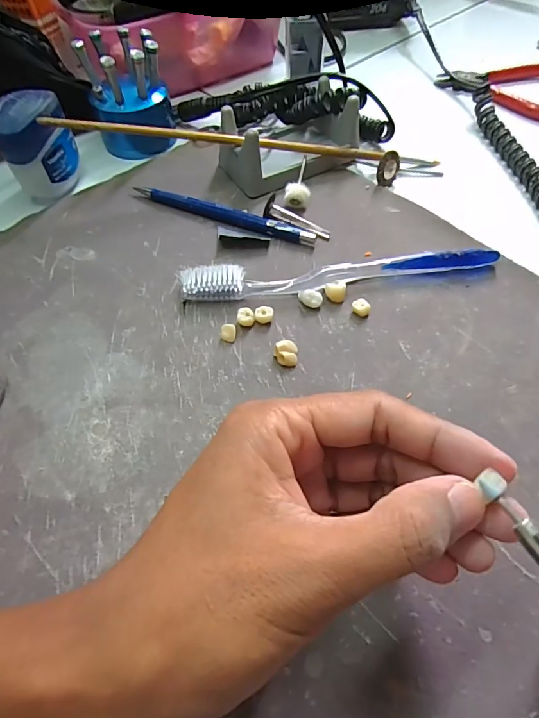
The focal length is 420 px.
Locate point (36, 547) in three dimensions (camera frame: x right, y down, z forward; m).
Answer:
(-0.096, 0.078, 0.173)

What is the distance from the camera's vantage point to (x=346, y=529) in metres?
0.110

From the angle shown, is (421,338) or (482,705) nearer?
(482,705)

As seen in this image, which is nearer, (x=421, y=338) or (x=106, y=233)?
(x=421, y=338)

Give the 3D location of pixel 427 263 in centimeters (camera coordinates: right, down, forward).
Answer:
(9.4, -5.7, 24.8)

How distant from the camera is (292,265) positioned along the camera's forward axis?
0.856 ft

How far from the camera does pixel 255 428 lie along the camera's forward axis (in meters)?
0.134

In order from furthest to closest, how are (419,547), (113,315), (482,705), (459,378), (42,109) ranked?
(42,109) → (113,315) → (459,378) → (482,705) → (419,547)

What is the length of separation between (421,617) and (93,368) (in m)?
0.188

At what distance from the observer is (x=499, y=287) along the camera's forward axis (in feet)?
0.819

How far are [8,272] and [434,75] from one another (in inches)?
16.06

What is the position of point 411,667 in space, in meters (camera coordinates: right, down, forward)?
(0.051, 0.112, 0.151)

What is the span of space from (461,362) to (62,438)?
0.205 meters

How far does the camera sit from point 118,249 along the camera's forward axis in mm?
270

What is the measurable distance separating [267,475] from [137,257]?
0.191 metres

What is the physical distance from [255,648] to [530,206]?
323 mm

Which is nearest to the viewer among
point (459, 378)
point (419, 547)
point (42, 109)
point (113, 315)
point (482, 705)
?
point (419, 547)

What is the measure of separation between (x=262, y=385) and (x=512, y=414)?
0.124m

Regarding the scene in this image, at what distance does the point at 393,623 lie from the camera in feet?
0.520

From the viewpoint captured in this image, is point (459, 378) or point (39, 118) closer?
point (459, 378)

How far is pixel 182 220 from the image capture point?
285 mm

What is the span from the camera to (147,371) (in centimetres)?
21.9

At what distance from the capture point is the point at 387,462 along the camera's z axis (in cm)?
14.7
